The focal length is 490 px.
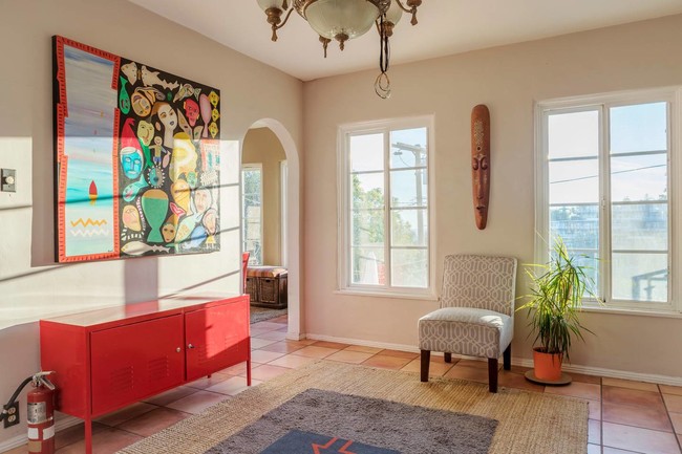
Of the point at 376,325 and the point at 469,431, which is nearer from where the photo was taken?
the point at 469,431

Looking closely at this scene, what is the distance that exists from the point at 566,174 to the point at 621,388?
168cm

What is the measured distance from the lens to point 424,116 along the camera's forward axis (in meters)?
4.54

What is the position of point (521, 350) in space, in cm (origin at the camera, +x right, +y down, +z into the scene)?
(153, 105, 411)

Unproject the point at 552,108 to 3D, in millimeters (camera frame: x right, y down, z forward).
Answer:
(1757, -985, 4043)

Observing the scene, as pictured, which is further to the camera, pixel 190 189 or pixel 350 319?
pixel 350 319

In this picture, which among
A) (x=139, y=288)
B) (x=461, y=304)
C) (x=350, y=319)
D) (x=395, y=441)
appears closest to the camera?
(x=395, y=441)

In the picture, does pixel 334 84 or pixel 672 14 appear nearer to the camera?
pixel 672 14

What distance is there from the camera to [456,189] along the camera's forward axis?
14.3 feet

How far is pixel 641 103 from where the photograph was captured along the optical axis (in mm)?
3758

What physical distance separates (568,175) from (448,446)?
2475 mm

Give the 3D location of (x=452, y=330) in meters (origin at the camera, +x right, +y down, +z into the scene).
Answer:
(0.81, 0.75, 3.53)

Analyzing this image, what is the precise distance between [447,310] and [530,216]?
43.3 inches

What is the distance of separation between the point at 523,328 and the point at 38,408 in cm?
349

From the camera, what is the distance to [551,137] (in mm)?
4066

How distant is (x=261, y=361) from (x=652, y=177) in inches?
138

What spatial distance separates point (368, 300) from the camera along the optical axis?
15.8 ft

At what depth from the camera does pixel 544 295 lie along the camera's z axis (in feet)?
12.0

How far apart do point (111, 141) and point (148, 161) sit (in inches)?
12.0

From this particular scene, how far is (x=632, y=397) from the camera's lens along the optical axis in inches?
132

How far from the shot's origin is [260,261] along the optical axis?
7.76 metres

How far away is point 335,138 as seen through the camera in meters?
4.99

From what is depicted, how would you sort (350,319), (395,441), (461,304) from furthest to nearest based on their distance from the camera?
(350,319)
(461,304)
(395,441)
